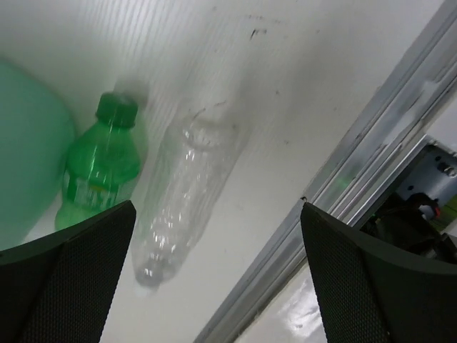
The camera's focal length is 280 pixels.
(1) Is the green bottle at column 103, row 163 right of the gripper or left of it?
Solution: left
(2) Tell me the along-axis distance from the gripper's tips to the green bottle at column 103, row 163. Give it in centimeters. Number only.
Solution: 7.1
